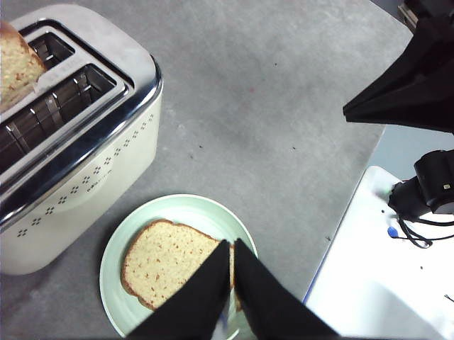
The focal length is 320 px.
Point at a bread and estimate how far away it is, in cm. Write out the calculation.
Position in the image: (167, 251)
Opposite edges: (131, 294), (189, 226)
Size in the image = sqrt((189 - 131)**2 + (294 - 226)**2) = 89 px
Real size ~ 11.2 cm
Depth = focal length * real size / size in the image = 320 * 11.2 / 89 = 40.3 cm
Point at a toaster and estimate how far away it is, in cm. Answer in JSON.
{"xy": [79, 138], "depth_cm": 28.2}
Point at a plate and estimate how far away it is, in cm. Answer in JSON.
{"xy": [197, 212], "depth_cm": 47.1}
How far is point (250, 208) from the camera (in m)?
0.499
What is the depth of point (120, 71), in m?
0.320
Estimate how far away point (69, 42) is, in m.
0.318
